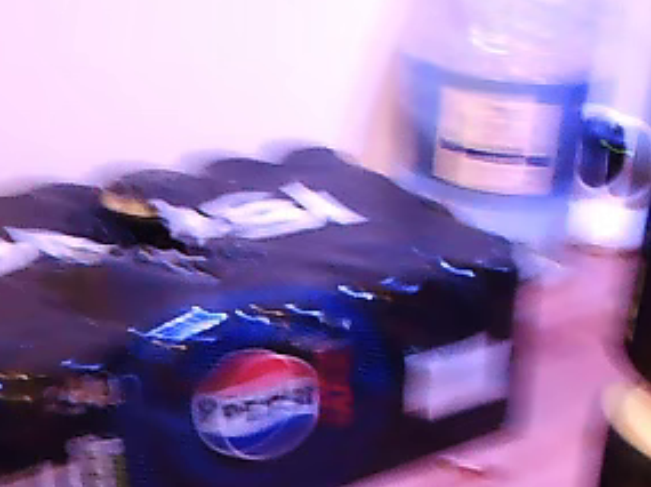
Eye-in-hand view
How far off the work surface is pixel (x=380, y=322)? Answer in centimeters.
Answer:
It's 10.0 cm up.
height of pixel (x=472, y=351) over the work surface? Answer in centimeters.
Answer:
It's 7.0 cm up.
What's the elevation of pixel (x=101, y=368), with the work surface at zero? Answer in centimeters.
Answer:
It's 11.2 cm up.
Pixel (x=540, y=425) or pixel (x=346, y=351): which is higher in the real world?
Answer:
It's pixel (x=346, y=351).
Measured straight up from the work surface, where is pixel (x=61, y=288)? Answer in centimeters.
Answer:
It's 11.9 cm up.
